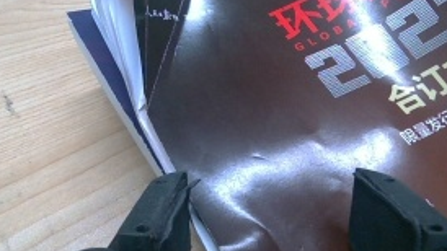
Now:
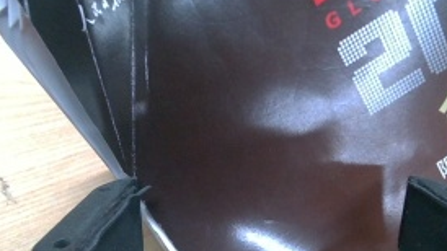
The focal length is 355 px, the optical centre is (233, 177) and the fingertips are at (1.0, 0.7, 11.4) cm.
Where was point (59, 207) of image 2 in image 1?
[56, 121]
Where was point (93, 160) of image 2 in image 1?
[89, 78]
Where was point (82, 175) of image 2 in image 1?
[77, 91]
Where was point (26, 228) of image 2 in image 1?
[28, 139]
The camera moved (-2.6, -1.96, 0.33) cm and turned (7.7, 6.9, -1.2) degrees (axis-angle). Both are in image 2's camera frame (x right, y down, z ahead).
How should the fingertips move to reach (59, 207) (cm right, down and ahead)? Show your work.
Match in image 1: (56, 121)
Lens distortion: small
Without the rotation = (56, 121) rotated by (-7.7, -6.9, 1.2) degrees = (3, 163)
Shift in x = 3 − 59 = -56 px
Pixels from centre = 3 − 233 = -230 px
Depth = (focal length × move right − pixels from centre × move ahead) ÷ shift = (355 × (-2.6) − (-230) × 0.33) ÷ (-56) = (-923 − (-75.9)) ÷ (-56) = -847.1 ÷ (-56) = 15.1 cm
Right of the camera = (x − centre x) × depth ÷ focal length = (59 − 233) × 15.1 ÷ 355 = -7.4 cm
Down from the camera = (y − centre y) × depth ÷ focal length = (207 − 177) × 15.1 ÷ 355 = 1.3 cm
From the fingertips = (right, down, depth) − fingertips = (-7.4, 1.3, 15.1) − (1.0, 0.7, 11.4) = (-8.4, 0.6, 3.7) cm
Between the fingers? no
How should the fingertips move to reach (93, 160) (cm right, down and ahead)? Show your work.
Match in image 1: (89, 78)
Lens distortion: small
Without the rotation = (89, 78) rotated by (-7.7, -6.9, 1.2) degrees = (43, 120)
Shift in x = 43 − 93 = -50 px
Pixels from centre = 43 − 233 = -190 px
Depth = (focal length × move right − pixels from centre × move ahead) ÷ shift = (355 × (-2.6) − (-190) × 0.33) ÷ (-50) = (-923 − (-62.7)) ÷ (-50) = -860.3 ÷ (-50) = 17.2 cm
Right of the camera = (x − centre x) × depth ÷ focal length = (93 − 233) × 17.2 ÷ 355 = -6.8 cm
Down from the camera = (y − centre y) × depth ÷ focal length = (160 − 177) × 17.2 ÷ 355 = -0.8 cm
From the fingertips = (right, down, depth) − fingertips = (-6.8, -0.8, 17.2) − (1.0, 0.7, 11.4) = (-7.8, -1.5, 5.8) cm
Between the fingers? no
